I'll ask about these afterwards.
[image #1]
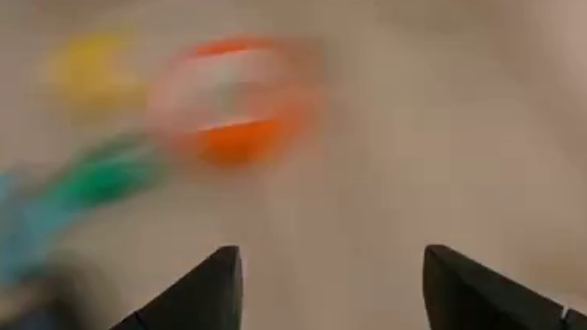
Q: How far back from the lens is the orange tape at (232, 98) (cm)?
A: 27.7 cm.
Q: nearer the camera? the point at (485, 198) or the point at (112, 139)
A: The point at (485, 198).
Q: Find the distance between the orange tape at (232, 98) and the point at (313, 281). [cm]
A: 10.8 cm.
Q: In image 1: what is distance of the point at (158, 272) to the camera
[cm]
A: 24.1 cm.
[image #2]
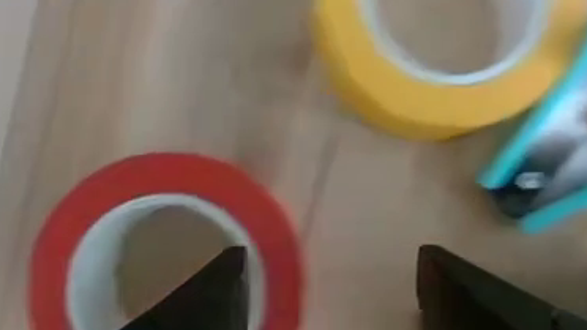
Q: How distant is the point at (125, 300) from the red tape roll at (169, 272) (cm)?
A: 1.3 cm.
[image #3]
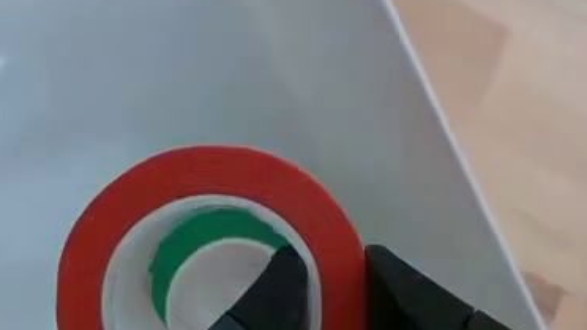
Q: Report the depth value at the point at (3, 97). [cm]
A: 17.5 cm.
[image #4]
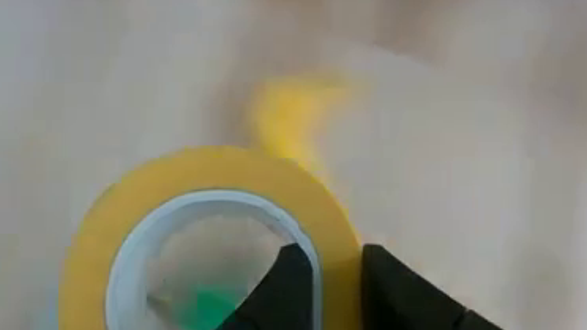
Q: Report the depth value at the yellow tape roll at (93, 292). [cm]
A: 11.5 cm.
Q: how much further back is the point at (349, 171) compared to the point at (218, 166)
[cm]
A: 8.3 cm.
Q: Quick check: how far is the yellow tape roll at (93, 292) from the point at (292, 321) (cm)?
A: 6.2 cm.
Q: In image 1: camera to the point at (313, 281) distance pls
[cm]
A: 22.9 cm.
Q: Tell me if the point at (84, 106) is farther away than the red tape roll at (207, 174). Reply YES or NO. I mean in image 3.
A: YES.
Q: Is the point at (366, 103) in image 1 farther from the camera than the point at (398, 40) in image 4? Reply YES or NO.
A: YES.
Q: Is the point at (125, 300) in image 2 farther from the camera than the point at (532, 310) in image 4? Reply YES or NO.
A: NO.
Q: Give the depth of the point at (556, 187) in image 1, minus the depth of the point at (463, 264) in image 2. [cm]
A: 13.5 cm.
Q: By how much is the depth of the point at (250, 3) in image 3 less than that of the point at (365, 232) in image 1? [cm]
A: 4.1 cm.
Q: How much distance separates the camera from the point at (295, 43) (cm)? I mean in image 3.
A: 19.7 cm.
